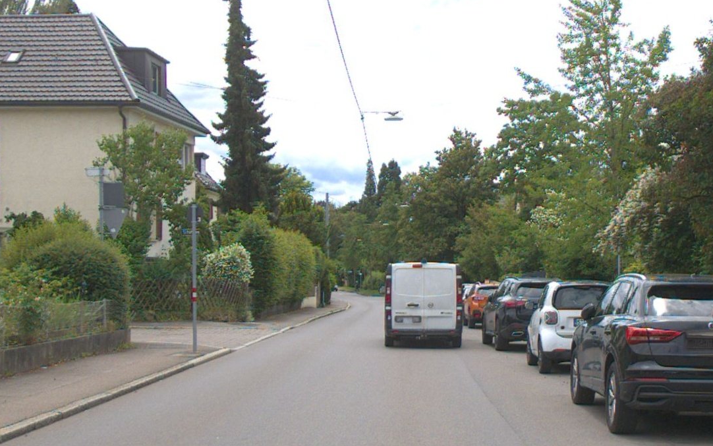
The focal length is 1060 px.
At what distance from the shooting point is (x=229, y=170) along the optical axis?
187 ft

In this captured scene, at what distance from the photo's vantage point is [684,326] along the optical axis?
392 inches

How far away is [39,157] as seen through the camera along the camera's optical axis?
3989 cm

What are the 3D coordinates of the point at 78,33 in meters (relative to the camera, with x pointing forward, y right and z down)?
(43.17, -10.93, -7.09)

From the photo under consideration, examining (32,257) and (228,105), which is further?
(228,105)

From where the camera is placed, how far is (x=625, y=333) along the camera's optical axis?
10358 mm

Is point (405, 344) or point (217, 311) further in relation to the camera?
point (217, 311)

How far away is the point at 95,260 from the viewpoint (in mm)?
22259

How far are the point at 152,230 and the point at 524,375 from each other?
21.8m

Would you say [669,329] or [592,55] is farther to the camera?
[592,55]

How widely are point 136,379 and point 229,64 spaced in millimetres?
43116

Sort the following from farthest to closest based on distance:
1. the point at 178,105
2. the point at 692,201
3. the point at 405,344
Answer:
1. the point at 178,105
2. the point at 405,344
3. the point at 692,201

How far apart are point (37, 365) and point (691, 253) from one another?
1258 cm

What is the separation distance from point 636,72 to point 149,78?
20087 millimetres

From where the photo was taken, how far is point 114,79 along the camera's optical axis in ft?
132

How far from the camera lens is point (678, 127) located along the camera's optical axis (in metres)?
18.6

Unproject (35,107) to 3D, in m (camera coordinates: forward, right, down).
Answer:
(39.50, -11.54, -3.95)

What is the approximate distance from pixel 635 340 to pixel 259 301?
32.9 metres

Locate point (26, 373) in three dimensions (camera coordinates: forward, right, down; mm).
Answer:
(16265, -4940, 2160)

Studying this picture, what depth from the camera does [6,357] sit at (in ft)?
52.1

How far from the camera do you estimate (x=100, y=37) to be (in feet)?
140

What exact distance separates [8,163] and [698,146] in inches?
1114

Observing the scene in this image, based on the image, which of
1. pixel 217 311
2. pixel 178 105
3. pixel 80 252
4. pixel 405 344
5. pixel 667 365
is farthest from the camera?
pixel 178 105
